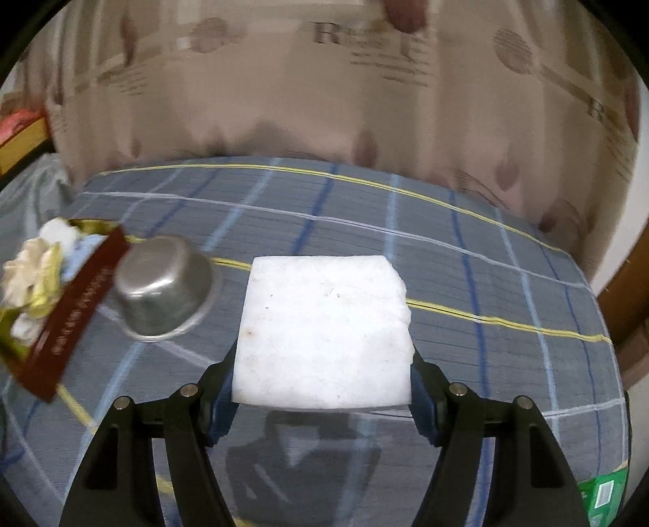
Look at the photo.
Depth to the spot at (250, 455), please.
=> 13.2 centimetres
Taking 20 centimetres as the threshold, is the white foam slab near (325, 328) beyond it from the camera? Yes or no?
=> No
From this vantage point, how far off is the spot at (243, 132)?
=> 38.9 centimetres
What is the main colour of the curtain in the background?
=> Beige-brown
How far from the camera would you say the spot at (490, 285) is?
=> 25.8 centimetres
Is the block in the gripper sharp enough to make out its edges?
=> Yes, its edges are clear, including the rough upper right corner.
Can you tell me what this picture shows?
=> A black two-fingered gripper holds a white foam-like block above a striped cloth, with a metal bowl and a box of crumpled items to the left and a patterned curtain behind.
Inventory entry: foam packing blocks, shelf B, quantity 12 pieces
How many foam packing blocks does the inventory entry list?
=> The entry lists 12 pieces.
